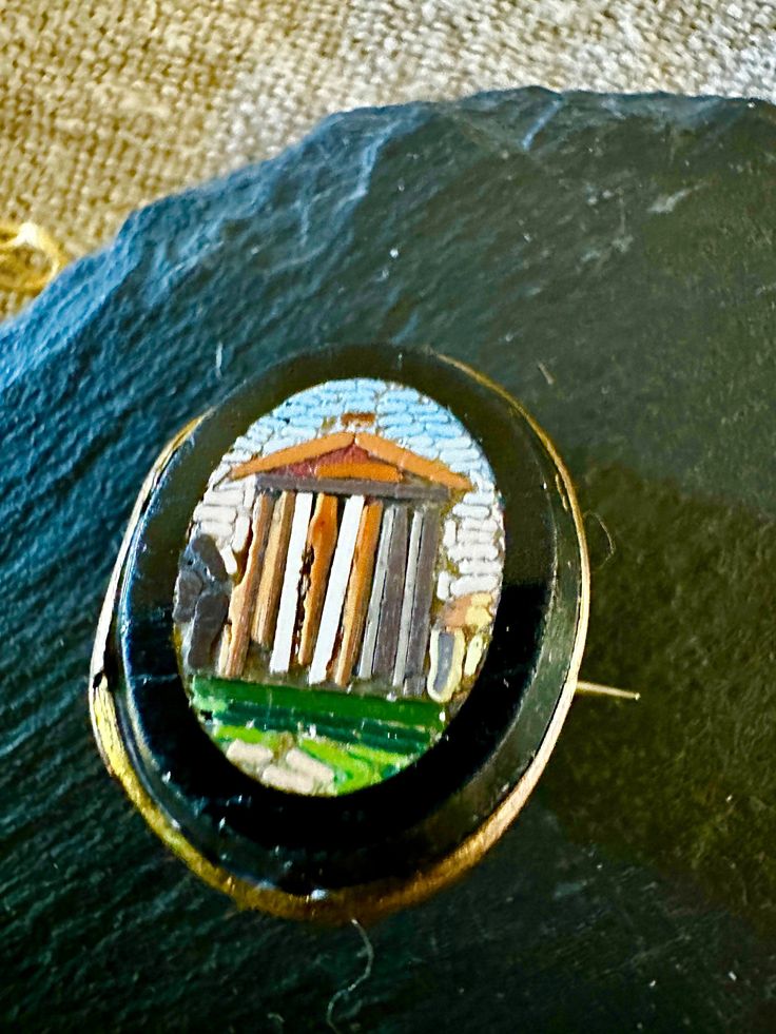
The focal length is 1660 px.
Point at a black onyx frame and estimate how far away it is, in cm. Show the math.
Location: (442, 779)
Opposite edges: (214, 884), (518, 408)
Size in the image = √((518 - 214)² + (884 - 408)²) = 565 px
Real size ≈ 2.2 cm
Depth = focal length · real size / size in the image = 1660 · 2.2 / 565 = 6.5 cm
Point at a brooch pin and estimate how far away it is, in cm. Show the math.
Location: (344, 629)
Opposite edges: (255, 903), (432, 355)
Size in the image = √((432 - 255)² + (903 - 355)²) = 576 px
Real size ≈ 2.3 cm
Depth = focal length · real size / size in the image = 1660 · 2.3 / 576 = 6.6 cm
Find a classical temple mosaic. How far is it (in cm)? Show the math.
Location: (341, 587)
Opposite edges: (284, 789), (394, 385)
Size in the image = √((394 - 284)² + (789 - 385)²) = 419 px
Real size ≈ 1.7 cm
Depth = focal length · real size / size in the image = 1660 · 1.7 / 419 = 6.7 cm
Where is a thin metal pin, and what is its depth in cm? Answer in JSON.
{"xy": [605, 690], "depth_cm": 6.6}
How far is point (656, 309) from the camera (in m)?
0.07
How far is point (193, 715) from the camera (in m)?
0.07
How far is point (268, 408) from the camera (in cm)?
7.2
